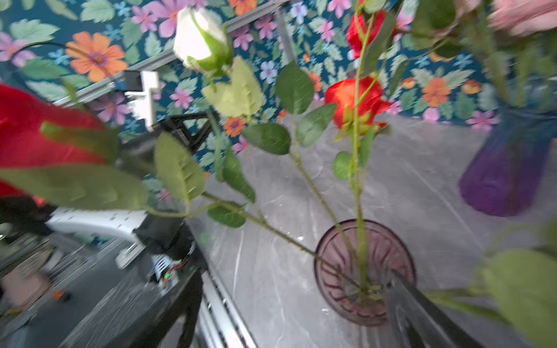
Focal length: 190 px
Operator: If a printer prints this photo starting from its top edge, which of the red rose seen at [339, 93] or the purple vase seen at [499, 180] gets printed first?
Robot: the red rose
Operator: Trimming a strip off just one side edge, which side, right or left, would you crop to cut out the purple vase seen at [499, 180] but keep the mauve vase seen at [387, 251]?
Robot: right
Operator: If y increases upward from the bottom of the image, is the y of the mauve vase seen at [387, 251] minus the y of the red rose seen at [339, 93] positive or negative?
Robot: negative
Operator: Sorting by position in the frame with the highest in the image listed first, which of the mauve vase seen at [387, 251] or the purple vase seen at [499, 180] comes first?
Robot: the purple vase
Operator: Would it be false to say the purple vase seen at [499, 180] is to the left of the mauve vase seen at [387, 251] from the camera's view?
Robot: yes
